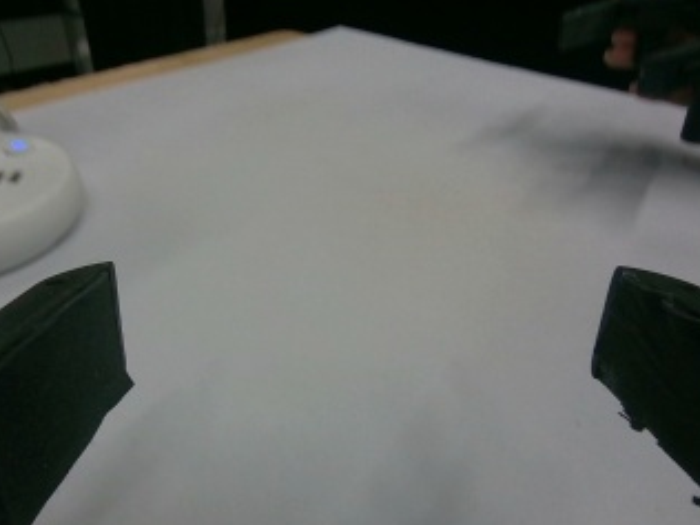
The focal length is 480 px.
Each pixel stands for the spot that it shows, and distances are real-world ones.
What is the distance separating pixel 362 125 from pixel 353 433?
301 mm

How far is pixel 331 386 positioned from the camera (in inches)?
7.69

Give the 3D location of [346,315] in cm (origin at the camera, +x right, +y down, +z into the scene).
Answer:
(-0.2, 2.5, 22.9)

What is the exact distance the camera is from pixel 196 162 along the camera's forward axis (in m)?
0.333

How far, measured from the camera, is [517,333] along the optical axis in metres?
0.234

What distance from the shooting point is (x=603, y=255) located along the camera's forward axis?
0.296 m

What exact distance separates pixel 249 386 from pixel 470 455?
0.088 m

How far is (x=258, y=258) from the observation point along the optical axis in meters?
0.255

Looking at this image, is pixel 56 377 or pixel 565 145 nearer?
pixel 56 377

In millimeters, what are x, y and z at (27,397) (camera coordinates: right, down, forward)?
(-43, 18, 60)

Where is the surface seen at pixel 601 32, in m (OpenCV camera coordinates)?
(0.188, -0.173, 0.375)

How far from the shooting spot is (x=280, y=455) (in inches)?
6.63

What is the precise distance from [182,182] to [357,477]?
8.73 inches

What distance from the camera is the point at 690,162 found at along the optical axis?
0.417m

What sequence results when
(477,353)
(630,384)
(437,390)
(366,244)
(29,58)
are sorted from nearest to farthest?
(630,384) → (437,390) → (477,353) → (366,244) → (29,58)

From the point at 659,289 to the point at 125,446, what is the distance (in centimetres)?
16.4

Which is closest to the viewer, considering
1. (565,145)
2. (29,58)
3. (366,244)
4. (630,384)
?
(630,384)

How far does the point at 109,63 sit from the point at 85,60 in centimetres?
25.4

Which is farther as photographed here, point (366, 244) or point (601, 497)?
point (366, 244)

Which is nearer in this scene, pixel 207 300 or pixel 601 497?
pixel 601 497

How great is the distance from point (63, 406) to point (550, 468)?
169 millimetres

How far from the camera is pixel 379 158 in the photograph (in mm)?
369

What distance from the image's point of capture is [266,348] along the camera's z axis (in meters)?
0.206
